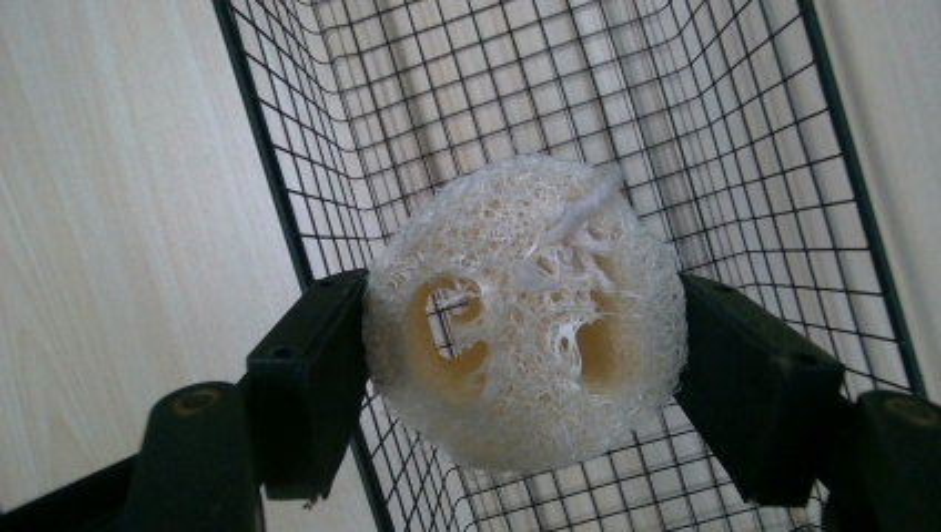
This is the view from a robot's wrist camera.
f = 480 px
Input: I'd like to know the width of the loofah.
A: 54 mm
B: 30 mm
Output: A
Input: Where along the depth axis is the loofah, counting from the camera?
A: 331 mm
B: 73 mm
C: 34 mm
D: 155 mm
Output: B
